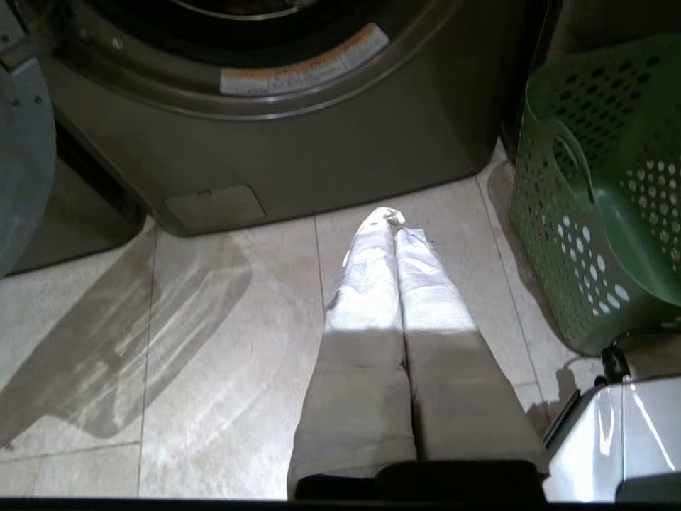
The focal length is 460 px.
At what distance from the camera does the spot at pixel (548, 250) appear?
Options: 67.5 cm | 30.8 cm | 45.6 cm
67.5 cm
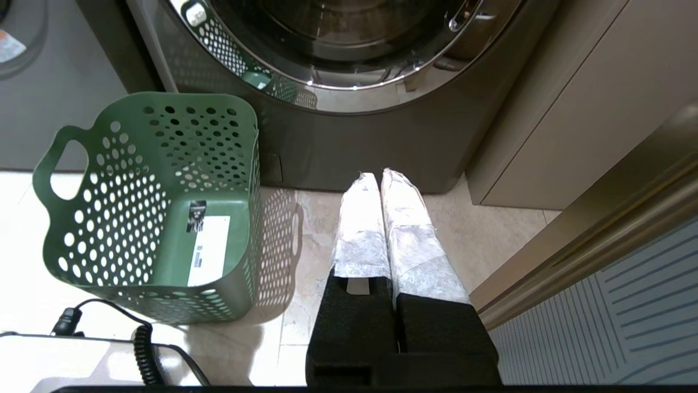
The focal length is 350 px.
At what distance from the camera does the spot at pixel (414, 133) appear?
Options: 74.0 cm | 110.4 cm | 49.6 cm
74.0 cm
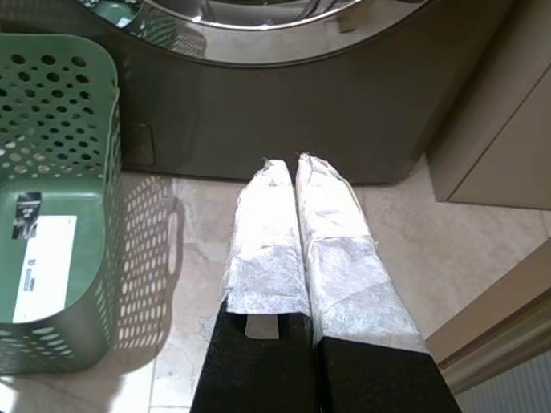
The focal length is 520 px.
At what distance from the camera does the spot at pixel (545, 88) appear?
Options: 69.7 cm | 173.8 cm | 110.1 cm
69.7 cm
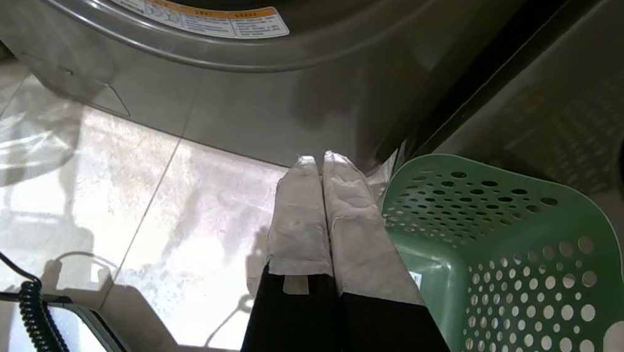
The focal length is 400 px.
At what distance from the camera does the spot at pixel (568, 211) appear?
Options: 50.8 cm | 94.6 cm
50.8 cm
